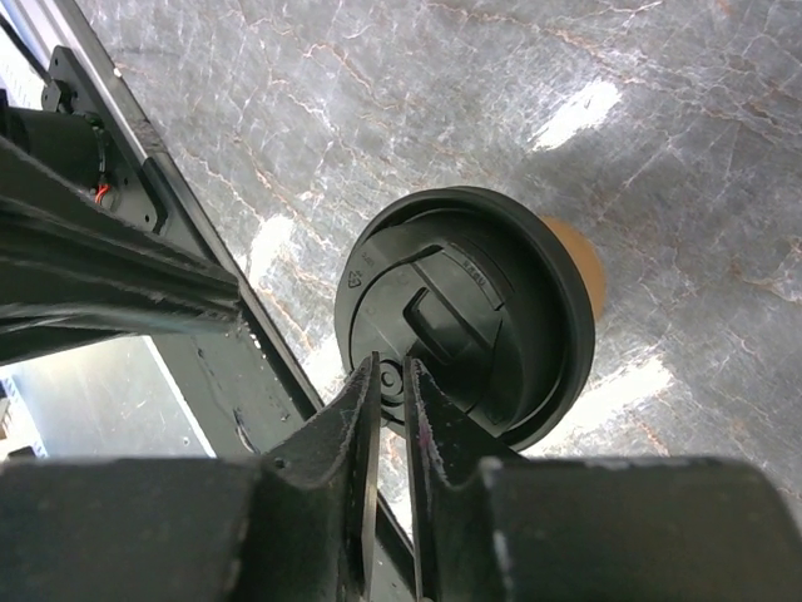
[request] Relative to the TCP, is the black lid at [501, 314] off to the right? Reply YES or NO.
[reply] YES
